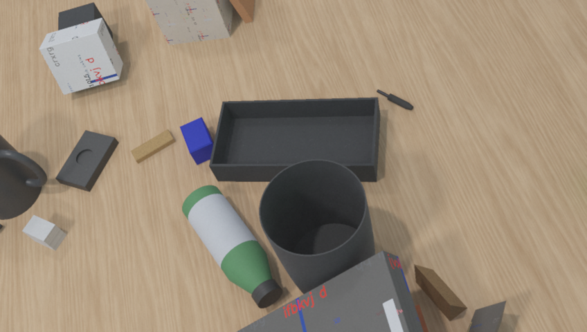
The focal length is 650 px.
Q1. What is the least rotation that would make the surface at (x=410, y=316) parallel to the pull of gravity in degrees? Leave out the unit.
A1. 30

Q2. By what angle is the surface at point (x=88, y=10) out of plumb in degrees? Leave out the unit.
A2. 90

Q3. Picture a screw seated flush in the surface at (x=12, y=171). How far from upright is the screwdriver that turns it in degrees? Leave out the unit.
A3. 90

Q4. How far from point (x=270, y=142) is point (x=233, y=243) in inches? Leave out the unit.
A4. 6.4

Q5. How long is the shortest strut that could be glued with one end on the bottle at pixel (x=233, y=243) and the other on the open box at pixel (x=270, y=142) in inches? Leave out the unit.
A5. 0.9

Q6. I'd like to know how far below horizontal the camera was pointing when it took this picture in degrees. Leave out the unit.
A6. 56

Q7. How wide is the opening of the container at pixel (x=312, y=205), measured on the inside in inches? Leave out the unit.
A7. 3.8

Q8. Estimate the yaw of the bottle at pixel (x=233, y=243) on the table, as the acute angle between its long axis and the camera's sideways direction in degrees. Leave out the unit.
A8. 56

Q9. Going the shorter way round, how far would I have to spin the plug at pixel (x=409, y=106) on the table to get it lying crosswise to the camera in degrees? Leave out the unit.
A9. 40

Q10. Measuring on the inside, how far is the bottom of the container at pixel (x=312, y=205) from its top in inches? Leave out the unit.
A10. 5.0

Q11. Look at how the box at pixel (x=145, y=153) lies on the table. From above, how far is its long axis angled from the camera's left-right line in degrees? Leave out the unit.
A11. 30

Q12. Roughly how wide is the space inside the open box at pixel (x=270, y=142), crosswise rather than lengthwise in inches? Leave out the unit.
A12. 3.4

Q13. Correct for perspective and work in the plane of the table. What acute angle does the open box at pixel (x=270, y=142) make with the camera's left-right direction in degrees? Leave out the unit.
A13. 7

